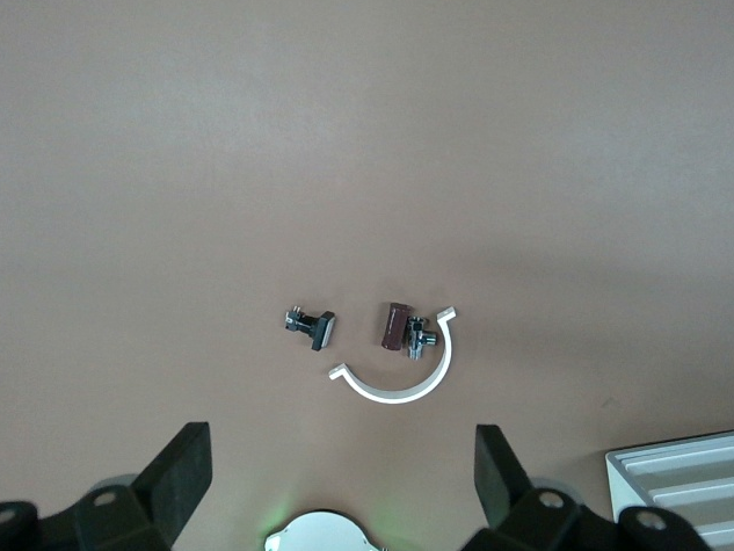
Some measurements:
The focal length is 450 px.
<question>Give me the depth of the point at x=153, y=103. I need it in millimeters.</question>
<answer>589</answer>
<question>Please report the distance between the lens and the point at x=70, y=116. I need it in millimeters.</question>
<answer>597</answer>
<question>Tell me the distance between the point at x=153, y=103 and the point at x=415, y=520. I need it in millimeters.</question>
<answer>719</answer>
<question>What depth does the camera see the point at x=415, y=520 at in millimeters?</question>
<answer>704</answer>
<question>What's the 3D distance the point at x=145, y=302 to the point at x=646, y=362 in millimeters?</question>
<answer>726</answer>
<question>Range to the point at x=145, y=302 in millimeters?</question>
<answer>646</answer>
